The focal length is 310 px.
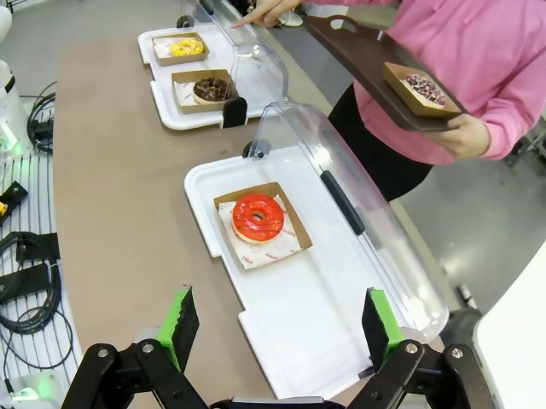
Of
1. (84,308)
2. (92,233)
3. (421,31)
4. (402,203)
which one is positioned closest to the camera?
(84,308)

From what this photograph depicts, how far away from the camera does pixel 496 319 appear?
0.58 metres

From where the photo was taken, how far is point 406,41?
59.1 cm

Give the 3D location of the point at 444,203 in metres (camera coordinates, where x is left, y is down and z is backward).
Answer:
(-1.276, -0.059, -2.062)

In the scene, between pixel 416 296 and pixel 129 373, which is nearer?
pixel 129 373

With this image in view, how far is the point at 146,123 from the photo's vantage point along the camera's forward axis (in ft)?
2.04

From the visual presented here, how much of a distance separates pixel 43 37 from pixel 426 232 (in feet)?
11.84

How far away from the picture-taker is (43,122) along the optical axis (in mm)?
689

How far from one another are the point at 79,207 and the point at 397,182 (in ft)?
2.81

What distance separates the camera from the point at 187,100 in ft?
2.21

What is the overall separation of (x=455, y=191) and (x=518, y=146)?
59.09 inches

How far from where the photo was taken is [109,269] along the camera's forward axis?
45.0 centimetres

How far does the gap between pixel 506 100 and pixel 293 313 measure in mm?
597

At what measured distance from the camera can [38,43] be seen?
1.90m

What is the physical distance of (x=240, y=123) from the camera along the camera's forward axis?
665 mm

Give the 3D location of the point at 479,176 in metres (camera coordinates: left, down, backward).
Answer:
(-1.874, -0.313, -2.376)

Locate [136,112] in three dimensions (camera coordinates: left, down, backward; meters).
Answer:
(0.312, -0.225, -0.631)

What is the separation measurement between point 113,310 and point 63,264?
122mm

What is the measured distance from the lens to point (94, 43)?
745 millimetres

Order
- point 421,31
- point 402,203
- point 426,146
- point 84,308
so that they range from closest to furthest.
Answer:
point 84,308, point 421,31, point 426,146, point 402,203

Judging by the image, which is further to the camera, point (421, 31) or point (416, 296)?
point (421, 31)

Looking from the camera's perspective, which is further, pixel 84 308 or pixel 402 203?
pixel 402 203

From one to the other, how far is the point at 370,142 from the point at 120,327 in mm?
783
